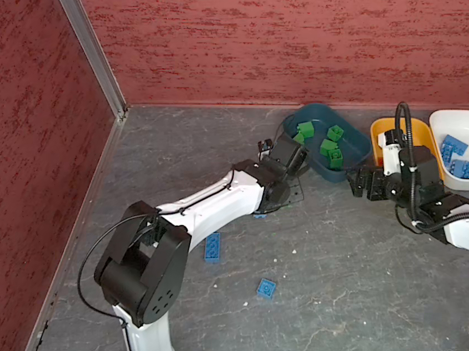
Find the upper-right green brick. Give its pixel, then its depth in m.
(328, 147), 1.106 m
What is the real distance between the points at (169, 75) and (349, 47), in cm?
52.5
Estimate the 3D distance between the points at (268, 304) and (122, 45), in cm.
78.3
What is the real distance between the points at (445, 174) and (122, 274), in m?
0.784
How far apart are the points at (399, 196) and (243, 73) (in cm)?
61.9
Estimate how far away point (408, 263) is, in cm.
92.8
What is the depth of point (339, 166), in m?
1.082
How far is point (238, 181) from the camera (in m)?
0.636
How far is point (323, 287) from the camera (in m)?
0.892
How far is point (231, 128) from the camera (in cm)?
119.9
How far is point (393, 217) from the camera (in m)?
1.003
